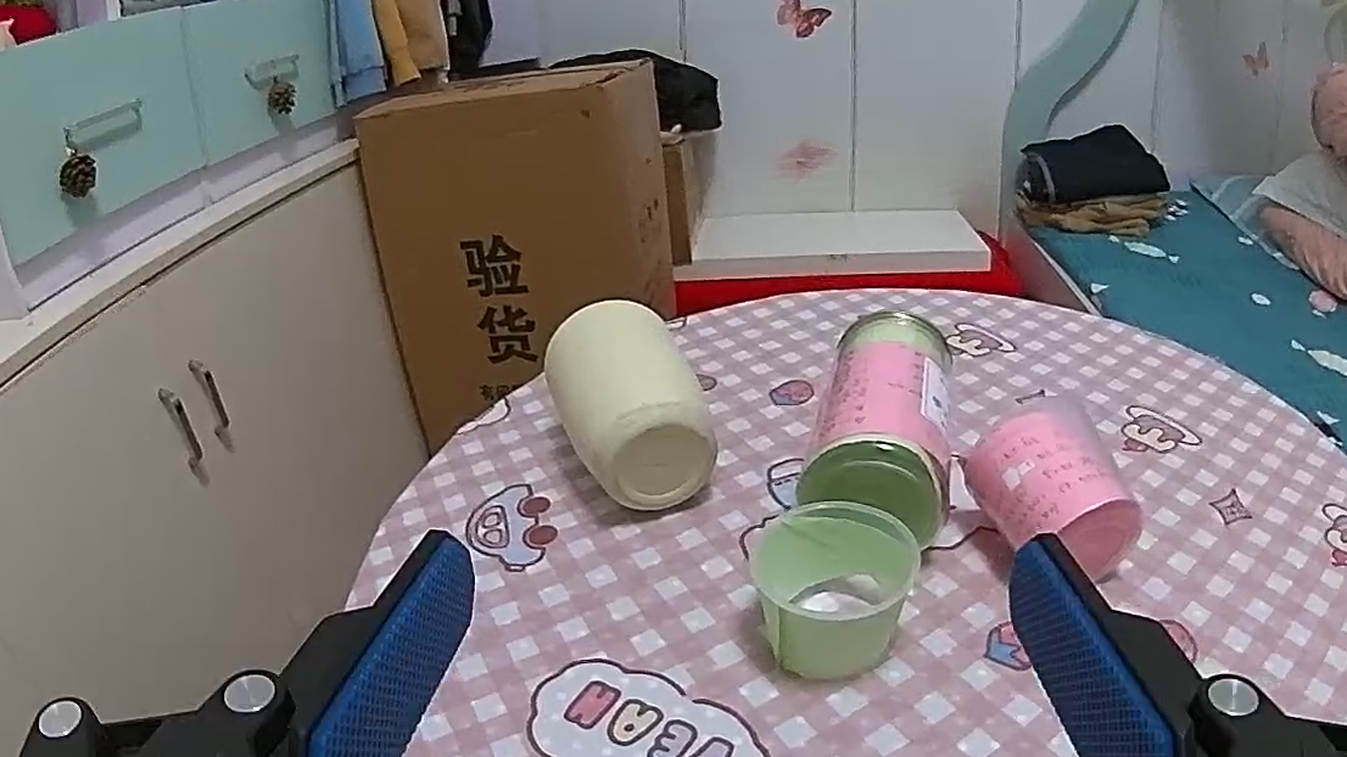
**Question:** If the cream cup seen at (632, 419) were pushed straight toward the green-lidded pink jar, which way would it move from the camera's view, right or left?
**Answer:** right

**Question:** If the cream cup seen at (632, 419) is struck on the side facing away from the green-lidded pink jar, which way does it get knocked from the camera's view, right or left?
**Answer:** right

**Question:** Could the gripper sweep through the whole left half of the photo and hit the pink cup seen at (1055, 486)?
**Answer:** no

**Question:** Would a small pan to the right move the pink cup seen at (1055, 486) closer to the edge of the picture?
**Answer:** no

